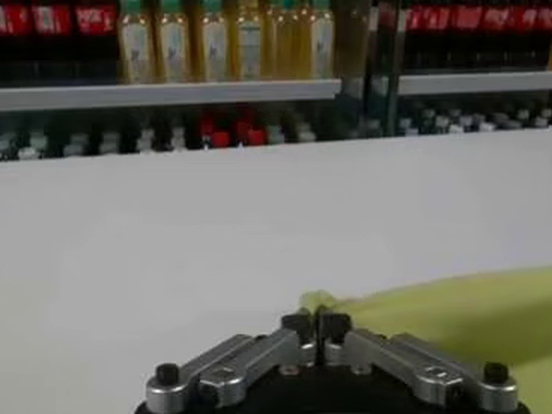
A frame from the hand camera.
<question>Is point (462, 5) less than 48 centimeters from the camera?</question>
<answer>nope</answer>
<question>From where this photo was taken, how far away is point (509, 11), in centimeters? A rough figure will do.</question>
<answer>106 centimeters</answer>
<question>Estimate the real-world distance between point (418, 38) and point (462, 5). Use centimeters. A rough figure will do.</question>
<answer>11 centimeters</answer>
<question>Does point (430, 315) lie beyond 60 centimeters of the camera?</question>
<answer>nope</answer>
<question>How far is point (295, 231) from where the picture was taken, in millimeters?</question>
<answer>371 millimeters</answer>
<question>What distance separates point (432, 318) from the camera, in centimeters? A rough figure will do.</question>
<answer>28 centimeters</answer>
